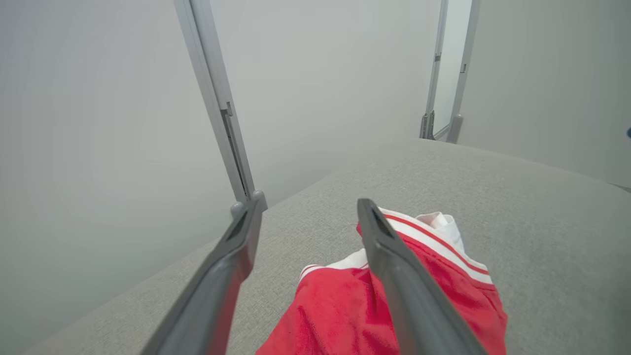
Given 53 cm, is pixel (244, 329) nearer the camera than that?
yes
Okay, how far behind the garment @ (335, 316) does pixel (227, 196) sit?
46.2 cm
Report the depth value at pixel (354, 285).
19.3 cm
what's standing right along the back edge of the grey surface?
pale panels with metal frame posts
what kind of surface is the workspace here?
plain grey, speckled surface
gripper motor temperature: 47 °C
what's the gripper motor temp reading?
47 °C
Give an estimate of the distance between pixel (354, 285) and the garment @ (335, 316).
2.9 cm
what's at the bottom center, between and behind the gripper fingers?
red fabric with white stripes
